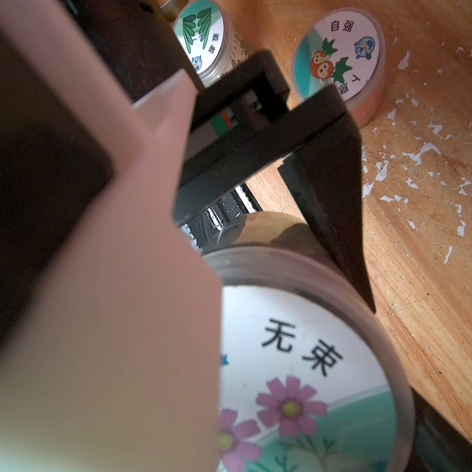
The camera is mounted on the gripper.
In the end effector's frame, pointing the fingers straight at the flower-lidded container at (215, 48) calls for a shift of 1.9 inches left and 4.9 inches up.
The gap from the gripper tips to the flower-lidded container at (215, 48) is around 12.4 inches.
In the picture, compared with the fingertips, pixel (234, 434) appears lower.
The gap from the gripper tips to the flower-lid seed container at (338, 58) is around 10.0 inches.
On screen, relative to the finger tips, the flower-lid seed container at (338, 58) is higher.
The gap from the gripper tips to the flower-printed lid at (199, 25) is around 13.6 inches.
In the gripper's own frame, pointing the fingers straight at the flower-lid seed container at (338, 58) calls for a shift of 2.9 inches right and 4.4 inches up.
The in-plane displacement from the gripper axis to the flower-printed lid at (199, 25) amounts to 2.7 inches left and 5.8 inches up.
